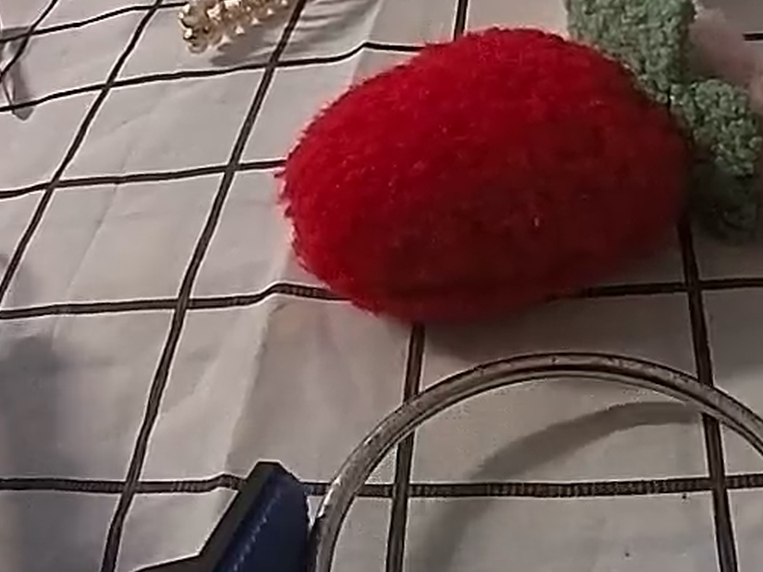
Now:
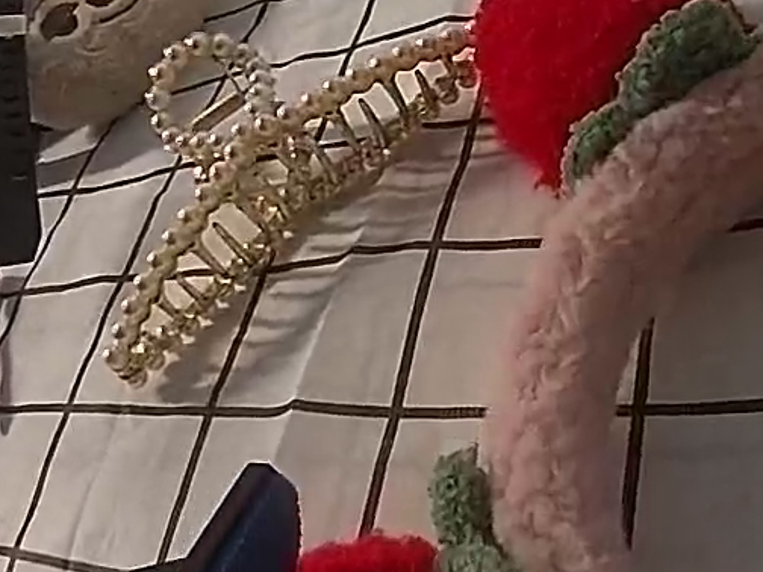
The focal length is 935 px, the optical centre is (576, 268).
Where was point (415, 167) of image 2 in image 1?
out of view
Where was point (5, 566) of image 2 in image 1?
[40, 198]
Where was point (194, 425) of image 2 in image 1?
[257, 75]
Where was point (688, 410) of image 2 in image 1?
hidden
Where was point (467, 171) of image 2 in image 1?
out of view
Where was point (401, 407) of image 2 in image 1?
hidden
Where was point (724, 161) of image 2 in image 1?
out of view
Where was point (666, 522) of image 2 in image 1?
hidden
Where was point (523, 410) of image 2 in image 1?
out of view
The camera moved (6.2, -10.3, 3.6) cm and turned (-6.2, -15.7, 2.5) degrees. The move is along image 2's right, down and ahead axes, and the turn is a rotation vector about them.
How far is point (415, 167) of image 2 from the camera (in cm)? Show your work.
Same point in image 1: out of view, so can't triangulate
Estimated depth ≈ 21.5 cm
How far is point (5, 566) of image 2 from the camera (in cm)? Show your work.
Same point in image 1: (40, 198)
Lens distortion: too large to triangulate
Estimated depth ≈ 17.8 cm
